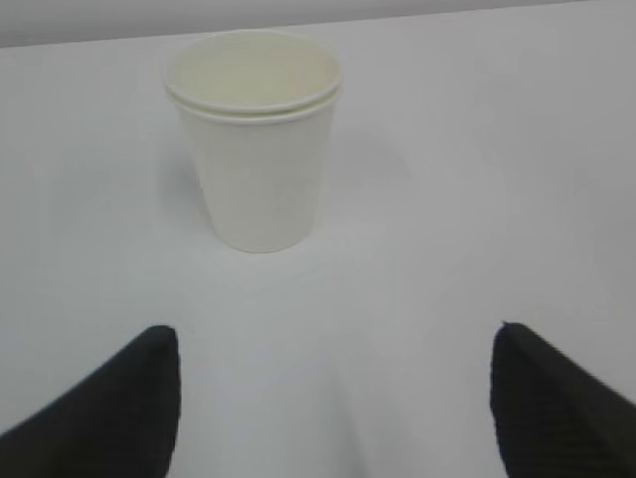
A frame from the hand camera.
Q: How far does the surface at (x=28, y=340) sit from the paper cup seen at (x=256, y=142)? Give it in mm. Tell me briefly.
A: Looks like 124 mm.
Q: How far does the surface at (x=379, y=246) sit from the surface at (x=35, y=95)? Give it in mm. Tell me briefly.
A: Looks like 253 mm.
Q: How far does the surface at (x=563, y=317) sit from the surface at (x=461, y=409)? Give it in mm. Tell me briefly.
A: Looks like 68 mm.
Q: How far does the surface at (x=554, y=436) sit from the surface at (x=133, y=475)? Give it in mm. Tell me briefly.
A: Looks like 64 mm.
